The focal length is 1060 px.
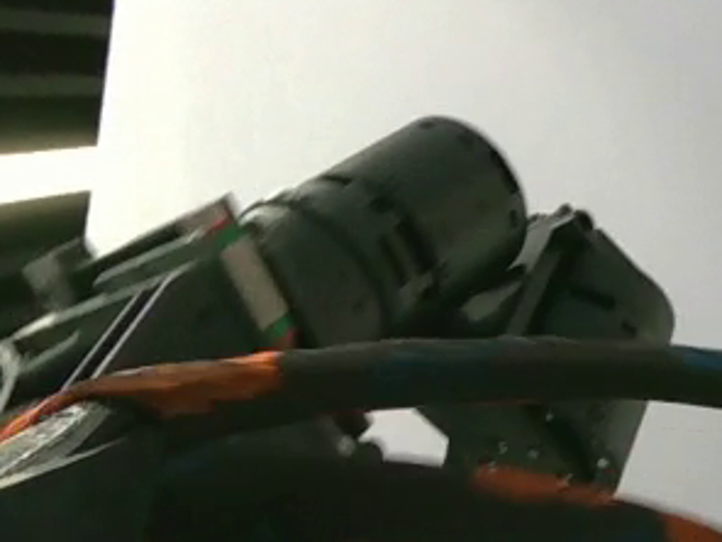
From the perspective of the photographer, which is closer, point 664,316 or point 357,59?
point 664,316

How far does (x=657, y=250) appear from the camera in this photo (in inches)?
29.35

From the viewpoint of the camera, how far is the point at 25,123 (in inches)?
103.01

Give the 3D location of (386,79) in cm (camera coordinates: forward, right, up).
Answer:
(80.2, 2.1, 14.4)

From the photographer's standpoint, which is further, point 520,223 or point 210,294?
point 520,223

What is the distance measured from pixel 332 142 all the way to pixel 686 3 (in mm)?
284

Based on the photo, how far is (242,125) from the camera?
858mm

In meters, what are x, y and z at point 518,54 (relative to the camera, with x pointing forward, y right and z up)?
(0.759, 0.115, 0.156)

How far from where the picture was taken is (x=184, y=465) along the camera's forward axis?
0.185 meters

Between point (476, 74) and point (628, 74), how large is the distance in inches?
4.37

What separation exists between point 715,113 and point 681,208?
0.231 feet

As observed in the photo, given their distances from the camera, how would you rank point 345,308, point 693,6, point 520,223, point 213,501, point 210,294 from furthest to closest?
point 693,6
point 520,223
point 345,308
point 210,294
point 213,501

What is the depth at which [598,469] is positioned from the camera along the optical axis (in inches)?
12.70

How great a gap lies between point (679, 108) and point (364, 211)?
0.496m

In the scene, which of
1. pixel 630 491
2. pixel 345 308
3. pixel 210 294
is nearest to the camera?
pixel 210 294

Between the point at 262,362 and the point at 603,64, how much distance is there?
651 millimetres

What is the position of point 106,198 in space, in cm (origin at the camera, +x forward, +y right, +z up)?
(92.5, -21.4, 6.1)

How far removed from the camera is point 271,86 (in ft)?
2.763

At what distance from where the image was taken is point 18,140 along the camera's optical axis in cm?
260.9

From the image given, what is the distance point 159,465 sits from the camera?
0.465 ft

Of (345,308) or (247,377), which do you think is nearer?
(247,377)

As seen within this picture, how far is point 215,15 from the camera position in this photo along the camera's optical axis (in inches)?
33.46

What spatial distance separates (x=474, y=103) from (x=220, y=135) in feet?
0.706
